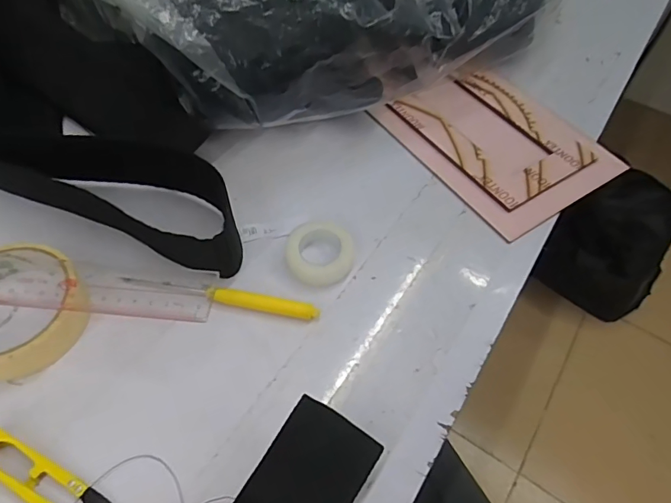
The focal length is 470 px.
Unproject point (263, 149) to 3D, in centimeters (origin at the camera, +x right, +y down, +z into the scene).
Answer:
(-6.3, -8.9, 41.2)

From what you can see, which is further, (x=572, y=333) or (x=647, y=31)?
(x=572, y=333)

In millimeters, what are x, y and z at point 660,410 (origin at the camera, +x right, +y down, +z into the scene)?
(826, 405, 1231)

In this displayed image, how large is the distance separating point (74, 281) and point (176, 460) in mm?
129

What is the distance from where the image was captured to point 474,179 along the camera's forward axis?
395mm

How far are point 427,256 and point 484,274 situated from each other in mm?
43

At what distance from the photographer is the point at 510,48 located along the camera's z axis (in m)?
0.453

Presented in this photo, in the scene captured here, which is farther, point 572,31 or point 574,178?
point 572,31

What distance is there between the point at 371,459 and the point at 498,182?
247 millimetres

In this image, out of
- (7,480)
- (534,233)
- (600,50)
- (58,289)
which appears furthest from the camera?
(600,50)

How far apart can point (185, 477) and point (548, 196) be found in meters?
0.332

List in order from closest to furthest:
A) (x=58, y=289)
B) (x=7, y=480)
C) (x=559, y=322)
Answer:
1. (x=7, y=480)
2. (x=58, y=289)
3. (x=559, y=322)

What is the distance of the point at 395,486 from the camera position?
26.5 cm

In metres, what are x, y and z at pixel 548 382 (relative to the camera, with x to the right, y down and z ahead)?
(0.538, 0.333, 1.215)

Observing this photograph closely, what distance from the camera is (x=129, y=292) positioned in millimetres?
289

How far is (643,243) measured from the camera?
1.094 metres

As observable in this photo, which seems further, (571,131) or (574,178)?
(571,131)

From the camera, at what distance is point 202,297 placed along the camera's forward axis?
0.286m

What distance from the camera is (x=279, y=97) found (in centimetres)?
34.2

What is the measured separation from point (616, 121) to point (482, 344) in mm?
2284

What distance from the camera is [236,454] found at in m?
0.269

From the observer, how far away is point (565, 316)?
1.264 metres
